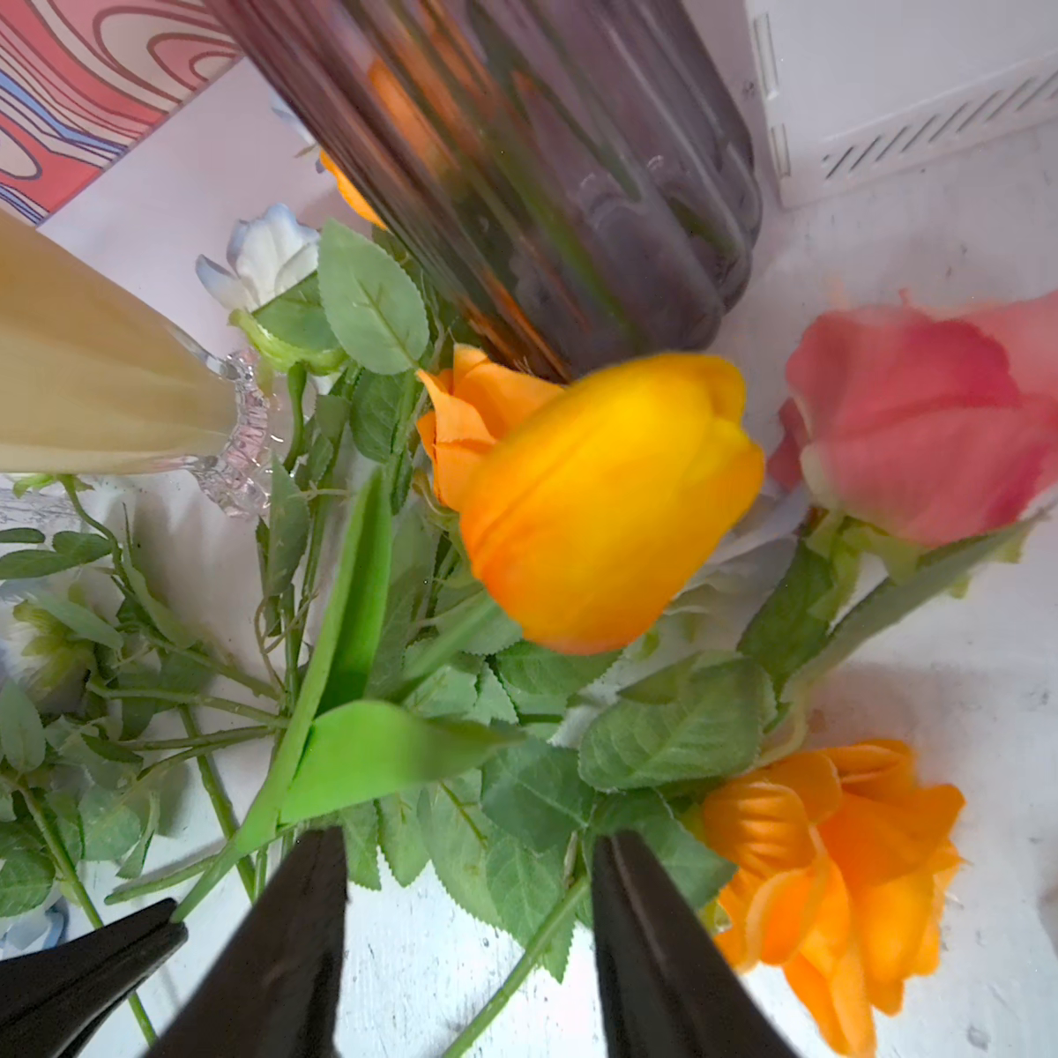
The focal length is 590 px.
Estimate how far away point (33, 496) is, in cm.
38.6
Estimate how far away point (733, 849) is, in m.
0.148
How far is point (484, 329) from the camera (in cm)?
18.7
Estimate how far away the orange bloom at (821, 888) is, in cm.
14.6
